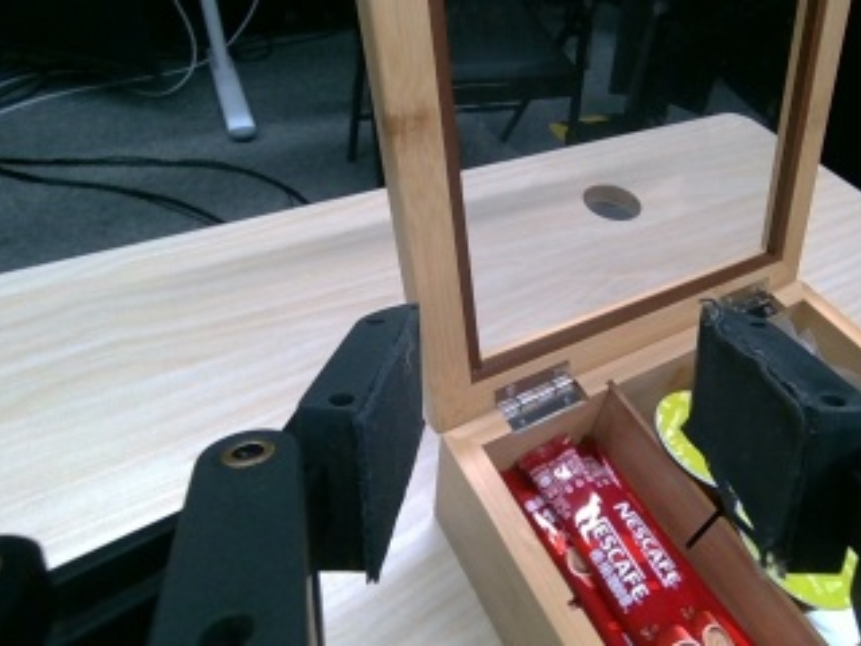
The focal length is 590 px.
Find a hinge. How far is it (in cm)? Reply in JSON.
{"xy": [542, 394], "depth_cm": 25.3}
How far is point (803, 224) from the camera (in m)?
0.316
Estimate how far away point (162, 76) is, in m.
1.701
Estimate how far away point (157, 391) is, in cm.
31.3
